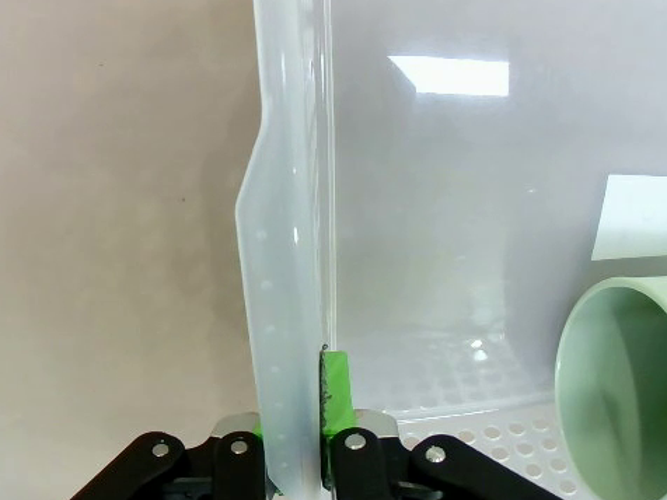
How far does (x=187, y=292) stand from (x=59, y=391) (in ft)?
0.301

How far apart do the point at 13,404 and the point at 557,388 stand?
10.32 inches

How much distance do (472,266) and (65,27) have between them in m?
0.168

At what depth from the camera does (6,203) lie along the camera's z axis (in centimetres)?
16.3

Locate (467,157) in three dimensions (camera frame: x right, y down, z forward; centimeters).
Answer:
(4.7, -3.2, 17.0)

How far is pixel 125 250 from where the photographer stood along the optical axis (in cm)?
17.5

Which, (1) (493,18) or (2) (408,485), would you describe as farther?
(1) (493,18)

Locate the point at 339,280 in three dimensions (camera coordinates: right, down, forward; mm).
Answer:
(2, 12, 191)

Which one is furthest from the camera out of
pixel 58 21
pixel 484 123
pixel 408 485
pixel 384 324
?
pixel 384 324

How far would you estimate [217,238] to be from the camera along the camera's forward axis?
6.90 inches

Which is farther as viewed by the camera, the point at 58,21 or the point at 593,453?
the point at 593,453

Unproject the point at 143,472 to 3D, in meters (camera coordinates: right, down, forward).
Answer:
(-0.038, 0.046, 0.093)

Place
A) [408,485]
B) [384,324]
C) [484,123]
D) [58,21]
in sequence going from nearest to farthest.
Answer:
[408,485], [58,21], [484,123], [384,324]

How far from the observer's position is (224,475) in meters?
0.097

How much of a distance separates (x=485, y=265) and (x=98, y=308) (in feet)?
0.501

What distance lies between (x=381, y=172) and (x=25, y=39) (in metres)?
0.130

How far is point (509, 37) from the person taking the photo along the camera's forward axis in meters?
0.153

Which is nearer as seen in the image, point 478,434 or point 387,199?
point 387,199

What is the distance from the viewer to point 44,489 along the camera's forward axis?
0.246 m

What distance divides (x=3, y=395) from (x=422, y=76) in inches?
9.38

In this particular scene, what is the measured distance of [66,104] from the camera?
148mm

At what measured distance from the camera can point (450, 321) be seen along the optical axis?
201mm

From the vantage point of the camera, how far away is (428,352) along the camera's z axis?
208 mm
